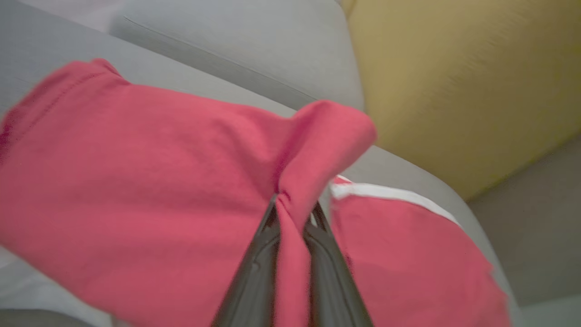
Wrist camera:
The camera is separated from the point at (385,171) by 35 centimetres.
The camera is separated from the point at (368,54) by 65 centimetres.
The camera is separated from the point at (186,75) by 28 centimetres.
